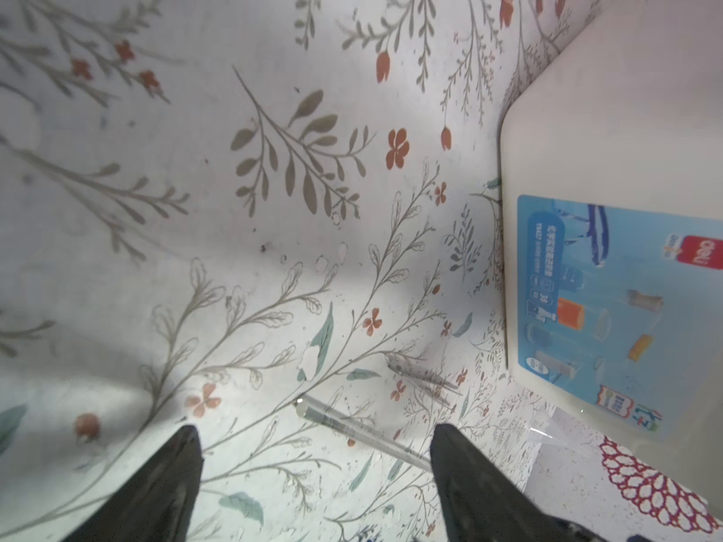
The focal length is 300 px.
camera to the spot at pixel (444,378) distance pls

24.6 cm

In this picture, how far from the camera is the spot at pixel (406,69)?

13.2 cm

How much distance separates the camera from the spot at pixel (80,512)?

8.1 cm

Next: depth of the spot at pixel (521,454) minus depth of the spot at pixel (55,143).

50.2 cm

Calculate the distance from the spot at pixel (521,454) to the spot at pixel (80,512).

63.5 cm

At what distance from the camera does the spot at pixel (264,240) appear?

10.2 cm

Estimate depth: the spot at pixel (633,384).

23.9 cm

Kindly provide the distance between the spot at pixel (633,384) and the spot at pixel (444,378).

12.4 cm

